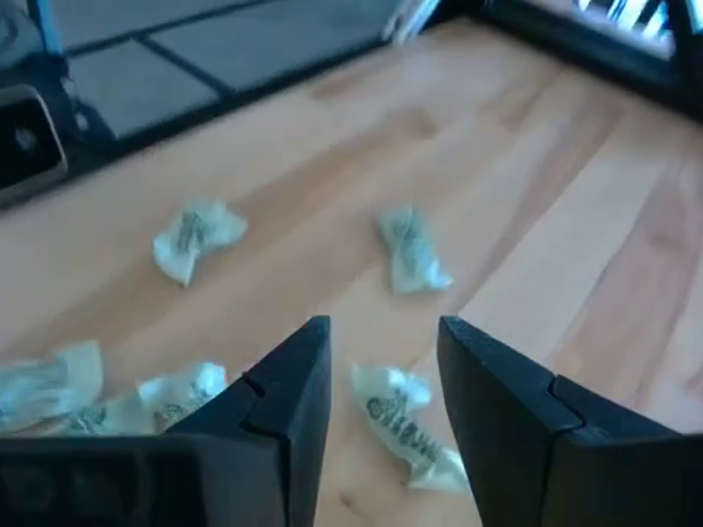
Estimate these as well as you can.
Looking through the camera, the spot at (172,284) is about 8 inches away.
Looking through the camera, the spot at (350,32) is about 16 inches away.
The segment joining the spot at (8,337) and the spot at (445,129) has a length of 11 inches.
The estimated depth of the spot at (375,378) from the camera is 7 inches.
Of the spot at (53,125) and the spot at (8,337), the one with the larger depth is the spot at (53,125).
